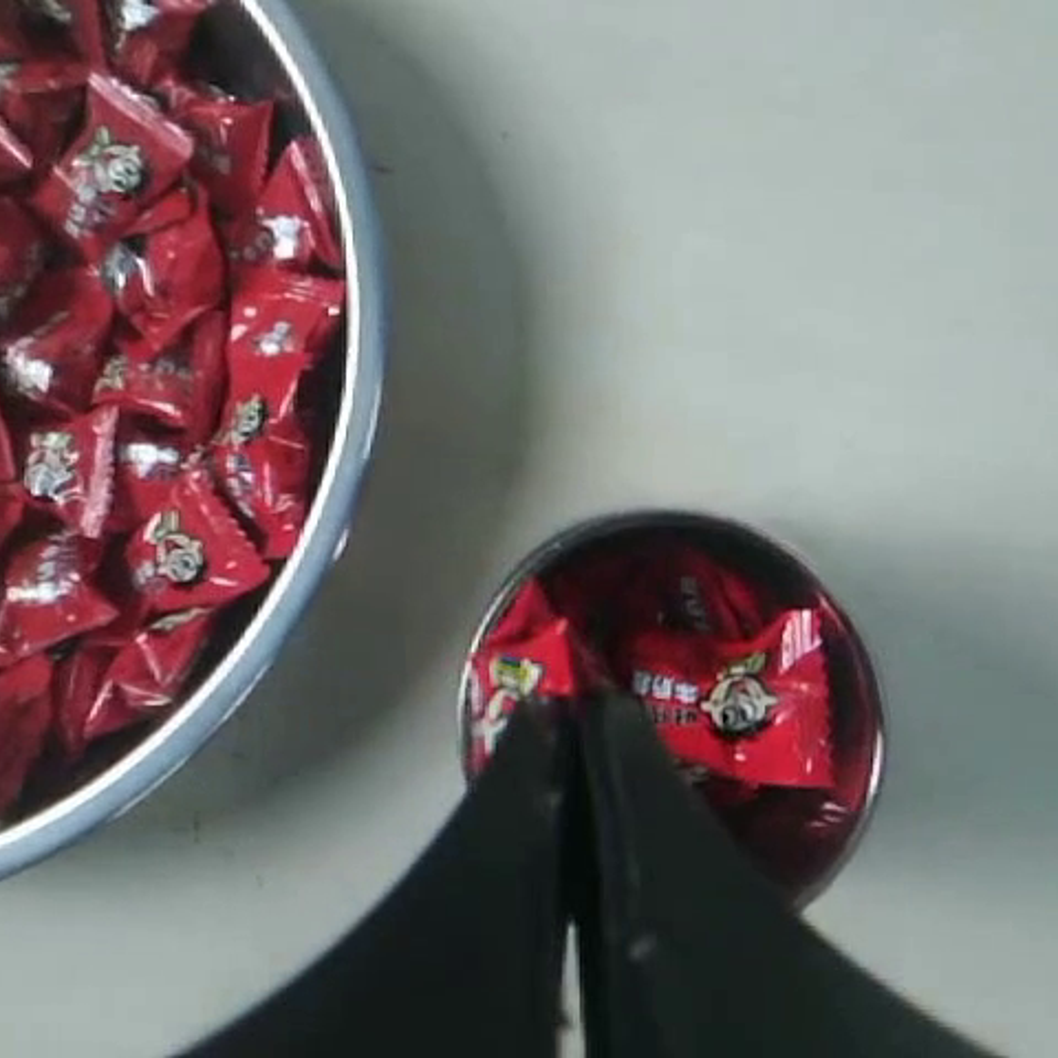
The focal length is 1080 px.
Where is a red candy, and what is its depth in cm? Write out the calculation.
Pixel: (69, 457)
Opposite edges: (69, 422), (69, 525)
Size in pixels = 525 − 422 = 103 px
Actual size ≈ 2.2 cm
Distance from the camera = focal length × actual size / size in pixels = 1080 × 2.2 / 103 = 23.1 cm
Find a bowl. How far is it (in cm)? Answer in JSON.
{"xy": [256, 38], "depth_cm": 22.9}
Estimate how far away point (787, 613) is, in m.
0.18
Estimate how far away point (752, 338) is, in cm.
24.7
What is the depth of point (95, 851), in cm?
24.8
